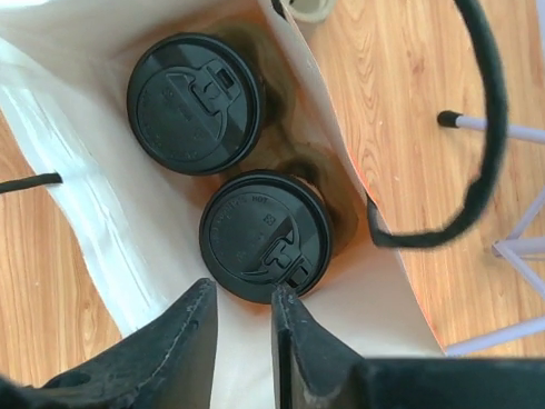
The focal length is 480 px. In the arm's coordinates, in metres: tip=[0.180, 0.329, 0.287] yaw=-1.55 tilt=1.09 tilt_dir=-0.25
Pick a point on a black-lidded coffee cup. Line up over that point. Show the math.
Black-lidded coffee cup: pixel (196, 87)
Where the gripper would land: (109, 301)
Error right in the picture: about 0.024 m
Error up in the picture: about 0.128 m
Picture right, in the arm's axes = (cos(yaw), sin(yaw)) = (cos(-1.55), sin(-1.55)) = (0.021, -1.000)
Picture up, in the arm's axes = (-sin(yaw), cos(yaw)) = (1.000, 0.021)
Move = error right * picture right + error up * picture up = 0.024 * (0.021, -1.000) + 0.128 * (1.000, 0.021) = (0.129, -0.021) m
Goal = tip + move = (0.180, 0.329) + (0.129, -0.021) = (0.309, 0.308) m
Distance to move = sqrt(0.129^2 + (-0.021)^2) = 0.131 m
Lined up before the move (within 0.02 m)? 0.131 >= 0.02, so no
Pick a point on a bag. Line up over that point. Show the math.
Bag: pixel (56, 41)
Where the gripper would land: (109, 301)
Error right in the picture: about -0.056 m
Error up in the picture: about 0.124 m
Picture right, in the arm's axes = (cos(yaw), sin(yaw)) = (cos(-1.55), sin(-1.55)) = (0.021, -1.000)
Picture up, in the arm's axes = (-sin(yaw), cos(yaw)) = (1.000, 0.021)
Move = error right * picture right + error up * picture up = -0.056 * (0.021, -1.000) + 0.124 * (1.000, 0.021) = (0.123, 0.059) m
Goal = tip + move = (0.180, 0.329) + (0.123, 0.059) = (0.303, 0.388) m
Distance to move = sqrt(0.123^2 + 0.059^2) = 0.136 m
Lined up before the move (within 0.02 m)? 0.136 >= 0.02, so no
